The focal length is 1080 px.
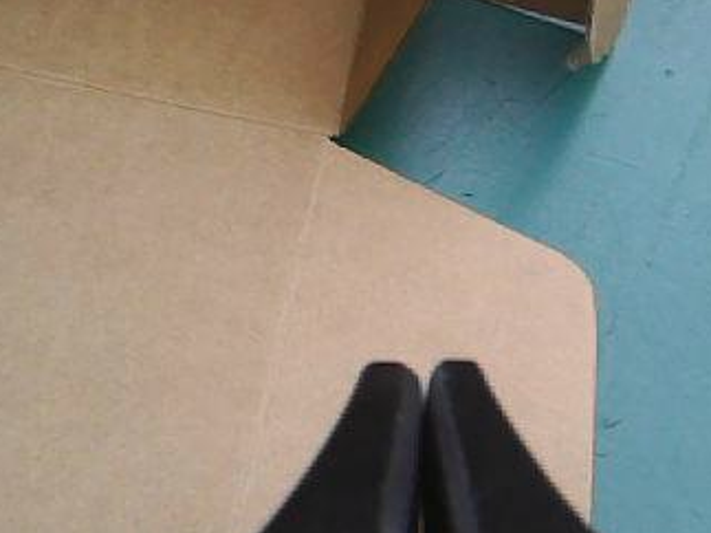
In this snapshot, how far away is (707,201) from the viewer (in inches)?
15.39

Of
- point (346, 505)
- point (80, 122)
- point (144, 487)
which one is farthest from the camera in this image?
point (80, 122)

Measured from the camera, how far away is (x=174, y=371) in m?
0.329

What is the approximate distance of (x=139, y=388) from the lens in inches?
12.78

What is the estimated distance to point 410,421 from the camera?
4.10 inches

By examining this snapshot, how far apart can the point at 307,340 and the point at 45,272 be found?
0.083 m

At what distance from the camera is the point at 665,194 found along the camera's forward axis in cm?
39.1

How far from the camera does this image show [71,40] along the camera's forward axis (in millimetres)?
390

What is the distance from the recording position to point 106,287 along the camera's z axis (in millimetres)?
341

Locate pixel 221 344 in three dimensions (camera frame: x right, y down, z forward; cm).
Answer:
(-4.0, 2.3, 33.6)

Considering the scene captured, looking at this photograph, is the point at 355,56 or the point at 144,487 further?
the point at 355,56

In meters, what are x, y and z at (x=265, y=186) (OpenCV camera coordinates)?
(-0.031, -0.027, 0.368)

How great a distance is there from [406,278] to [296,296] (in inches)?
1.45

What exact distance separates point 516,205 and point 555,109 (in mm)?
51

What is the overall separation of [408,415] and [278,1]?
0.332 metres

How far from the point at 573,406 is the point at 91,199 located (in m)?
0.167

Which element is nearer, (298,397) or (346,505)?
(346,505)

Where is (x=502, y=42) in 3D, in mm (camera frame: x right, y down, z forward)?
(58, -88, 422)

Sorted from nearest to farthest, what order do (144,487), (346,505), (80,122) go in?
1. (346,505)
2. (144,487)
3. (80,122)

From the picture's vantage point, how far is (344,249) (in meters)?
0.359

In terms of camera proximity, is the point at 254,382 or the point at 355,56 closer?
the point at 254,382

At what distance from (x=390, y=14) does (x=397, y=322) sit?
0.355 feet

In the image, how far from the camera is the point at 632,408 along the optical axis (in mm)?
343
